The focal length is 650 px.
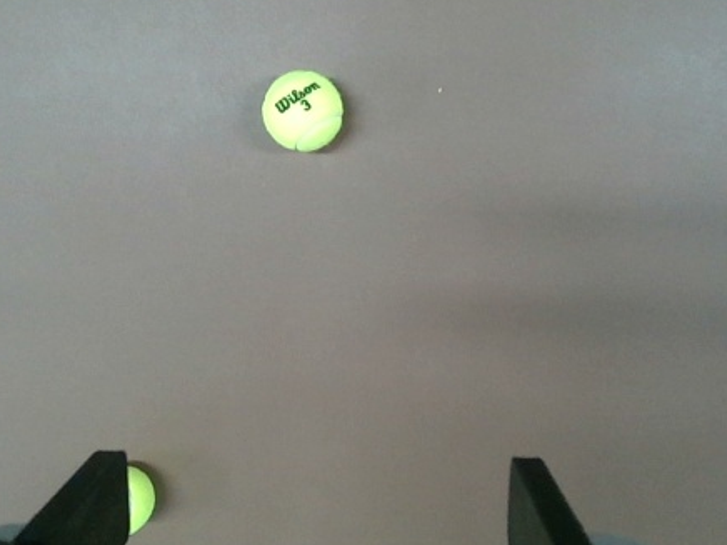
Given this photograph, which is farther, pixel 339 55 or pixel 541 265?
pixel 541 265

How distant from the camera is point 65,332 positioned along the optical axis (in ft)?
2.065

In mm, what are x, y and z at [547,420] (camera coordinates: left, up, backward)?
(-180, -145, -639)

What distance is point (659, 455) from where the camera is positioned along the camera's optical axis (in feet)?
2.112

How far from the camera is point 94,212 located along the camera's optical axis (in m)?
0.603

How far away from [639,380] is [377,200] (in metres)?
0.308

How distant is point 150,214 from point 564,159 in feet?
1.266

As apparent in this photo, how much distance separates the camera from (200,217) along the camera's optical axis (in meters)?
0.602

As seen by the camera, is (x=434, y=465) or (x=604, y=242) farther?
(x=434, y=465)

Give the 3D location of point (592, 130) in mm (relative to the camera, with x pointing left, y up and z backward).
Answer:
(-207, 128, -580)

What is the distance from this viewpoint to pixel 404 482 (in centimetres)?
65.6

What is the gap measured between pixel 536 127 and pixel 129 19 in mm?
377

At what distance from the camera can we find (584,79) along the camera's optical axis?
1.870 feet

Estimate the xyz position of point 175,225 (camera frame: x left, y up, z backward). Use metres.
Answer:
(0.176, 0.044, -0.605)

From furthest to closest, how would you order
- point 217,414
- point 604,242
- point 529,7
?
1. point 217,414
2. point 604,242
3. point 529,7

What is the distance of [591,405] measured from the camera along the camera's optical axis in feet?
2.082

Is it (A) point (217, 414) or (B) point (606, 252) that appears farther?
(A) point (217, 414)

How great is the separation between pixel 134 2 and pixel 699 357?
0.620m

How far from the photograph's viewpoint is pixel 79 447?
65.5 centimetres

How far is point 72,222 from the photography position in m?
0.606

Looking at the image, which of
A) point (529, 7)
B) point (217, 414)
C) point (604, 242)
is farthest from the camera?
point (217, 414)

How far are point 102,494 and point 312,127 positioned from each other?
0.424 meters

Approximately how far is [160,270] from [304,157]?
175 millimetres
